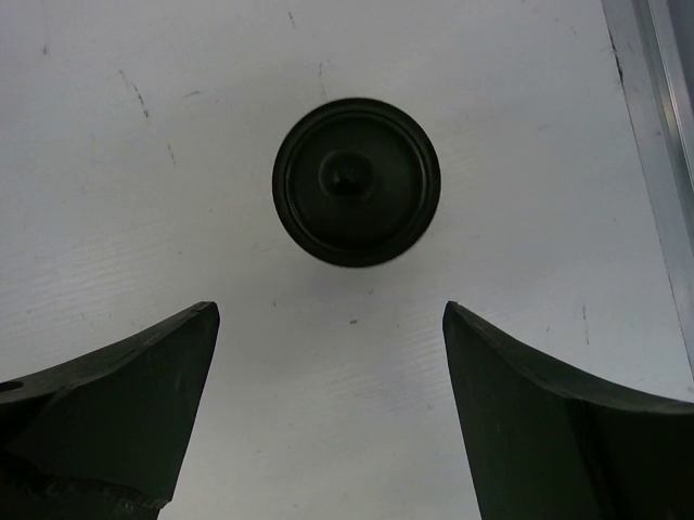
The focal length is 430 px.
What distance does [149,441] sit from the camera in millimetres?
100

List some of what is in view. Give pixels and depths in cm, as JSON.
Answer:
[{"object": "black-capped condiment bottle", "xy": [356, 181], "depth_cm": 11.7}]

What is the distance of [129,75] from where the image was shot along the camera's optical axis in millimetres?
261

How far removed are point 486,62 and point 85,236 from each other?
27.4 cm

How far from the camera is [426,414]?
0.274 meters

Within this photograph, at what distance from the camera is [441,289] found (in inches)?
10.41

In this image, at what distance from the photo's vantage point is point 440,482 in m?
0.278

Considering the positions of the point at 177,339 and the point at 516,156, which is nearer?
the point at 177,339

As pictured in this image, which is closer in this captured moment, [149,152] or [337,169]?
[337,169]

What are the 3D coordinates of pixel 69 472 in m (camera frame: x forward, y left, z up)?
(0.072, 0.047, -0.035)

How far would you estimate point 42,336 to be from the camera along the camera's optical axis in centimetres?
28.4

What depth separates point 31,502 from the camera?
67 mm

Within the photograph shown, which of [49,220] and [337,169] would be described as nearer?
[337,169]

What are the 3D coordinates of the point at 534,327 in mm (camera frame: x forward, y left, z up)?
(263, -116, -38)

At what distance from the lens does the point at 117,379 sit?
0.283 feet

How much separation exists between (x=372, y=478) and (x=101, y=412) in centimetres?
23.9

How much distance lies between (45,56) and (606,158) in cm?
35.0

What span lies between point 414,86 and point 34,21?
0.783 feet
